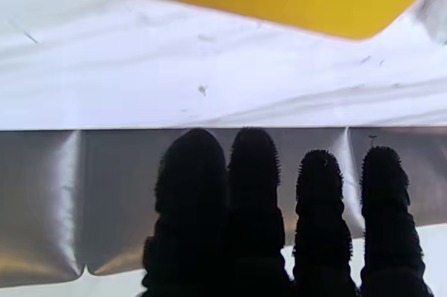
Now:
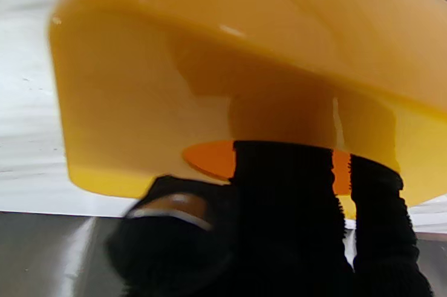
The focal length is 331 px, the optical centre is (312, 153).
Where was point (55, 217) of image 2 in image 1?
[36, 132]
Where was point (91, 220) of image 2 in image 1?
[75, 133]
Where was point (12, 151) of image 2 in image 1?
out of view
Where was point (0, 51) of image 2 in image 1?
out of view
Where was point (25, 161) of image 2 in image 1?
out of view
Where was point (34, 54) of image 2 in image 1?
out of view
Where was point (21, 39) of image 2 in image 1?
out of view
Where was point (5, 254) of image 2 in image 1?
out of view
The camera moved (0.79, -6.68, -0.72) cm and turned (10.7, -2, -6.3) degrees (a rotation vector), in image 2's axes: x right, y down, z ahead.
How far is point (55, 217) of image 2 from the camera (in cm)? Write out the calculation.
In image 1: (36, 132)
Lens distortion: small
With the camera's turn undone = (36, 132) rotated by (-10.7, 2, 6.3) degrees = (56, 165)
Shift in y = 165 - 217 = -52 px
Pixels from centre = 165 - 153 = 12 px
Depth = (focal length × move down - pixels from centre × move ahead) / shift = (331 × (-6.68) - 12 × (-0.72)) / (-52) = (-2211.08 - (-8.64)) / (-52) = -2202.44 / (-52) = 42.4 cm
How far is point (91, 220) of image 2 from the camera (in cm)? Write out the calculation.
In image 1: (75, 133)
Lens distortion: small
With the camera's turn undone = (75, 133) rotated by (-10.7, 2, 6.3) degrees = (92, 170)
Shift in y = 170 - 220 = -50 px
Pixels from centre = 170 - 153 = 17 px
Depth = (focal length × move down - pixels from centre × move ahead) / shift = (331 × (-6.68) - 17 × (-0.72)) / (-50) = (-2211.08 - (-12.24)) / (-50) = -2198.84 / (-50) = 44.0 cm
